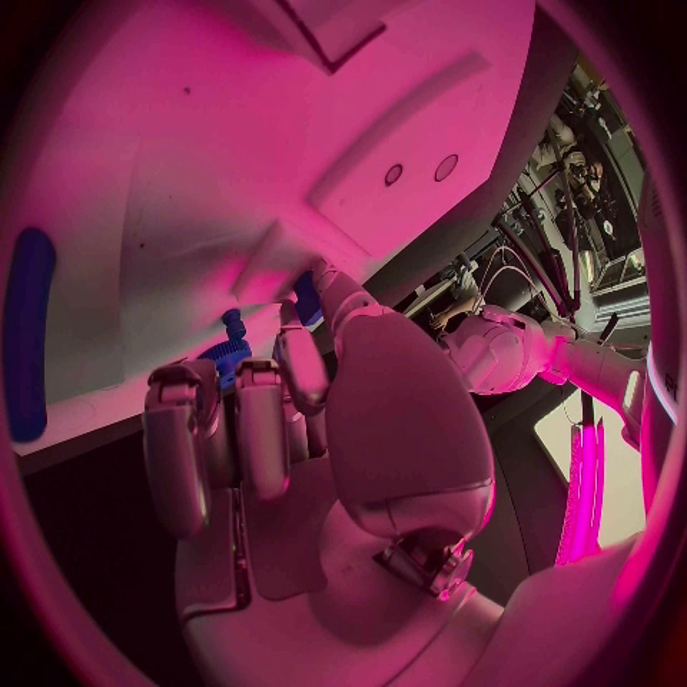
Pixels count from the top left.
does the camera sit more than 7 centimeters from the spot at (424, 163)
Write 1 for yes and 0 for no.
1
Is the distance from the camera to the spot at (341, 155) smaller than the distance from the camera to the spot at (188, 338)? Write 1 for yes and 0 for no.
1
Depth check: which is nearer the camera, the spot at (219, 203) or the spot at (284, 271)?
The spot at (219, 203)
